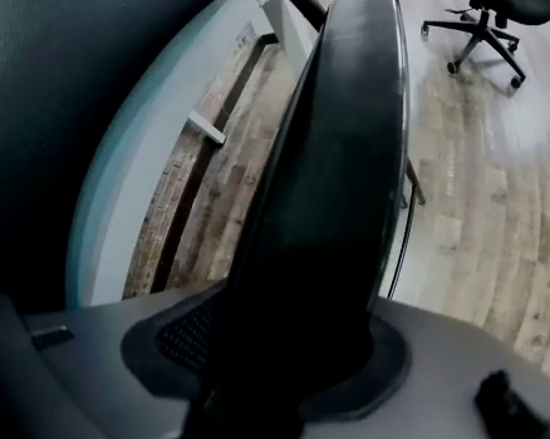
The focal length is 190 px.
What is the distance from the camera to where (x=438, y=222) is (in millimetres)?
592

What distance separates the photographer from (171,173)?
98.8 cm

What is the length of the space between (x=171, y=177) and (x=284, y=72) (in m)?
0.992

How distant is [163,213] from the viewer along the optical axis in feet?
3.342

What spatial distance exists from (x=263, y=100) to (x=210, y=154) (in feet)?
1.592

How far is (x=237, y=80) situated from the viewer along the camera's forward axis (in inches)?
42.21

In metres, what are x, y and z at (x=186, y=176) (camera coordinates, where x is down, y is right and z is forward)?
(-0.253, -0.538, 1.062)

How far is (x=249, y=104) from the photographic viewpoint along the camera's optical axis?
108.1 centimetres

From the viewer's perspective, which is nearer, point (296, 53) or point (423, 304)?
point (296, 53)

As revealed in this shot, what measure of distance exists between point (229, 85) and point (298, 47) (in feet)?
3.206

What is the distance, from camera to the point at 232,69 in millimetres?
1010

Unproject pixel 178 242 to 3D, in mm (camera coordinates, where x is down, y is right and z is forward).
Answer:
(157, -592, 1112)

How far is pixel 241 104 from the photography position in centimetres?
110.7

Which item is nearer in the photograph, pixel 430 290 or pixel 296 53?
pixel 296 53

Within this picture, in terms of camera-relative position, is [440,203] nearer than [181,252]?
Yes

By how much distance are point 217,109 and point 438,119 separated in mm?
1209

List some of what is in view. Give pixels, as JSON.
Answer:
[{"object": "dark seat panel", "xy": [343, 157]}, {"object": "curved backrest", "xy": [72, 57]}]

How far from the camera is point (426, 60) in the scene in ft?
2.111
